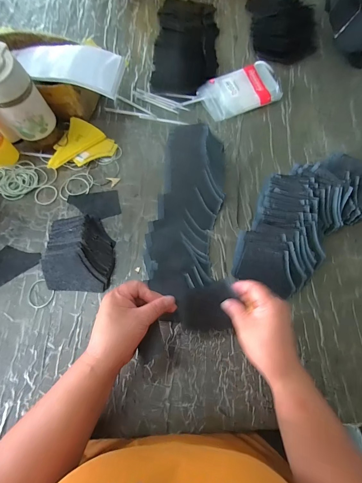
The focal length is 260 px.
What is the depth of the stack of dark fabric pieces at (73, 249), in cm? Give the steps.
Edge pixels: (80, 215), (80, 291)
Real size ≈ 12.9 cm
Size in the image = 291 - 215 = 76 px
Distance = focal length · real size / size in the image = 260 · 12.9 / 76 = 44.1 cm
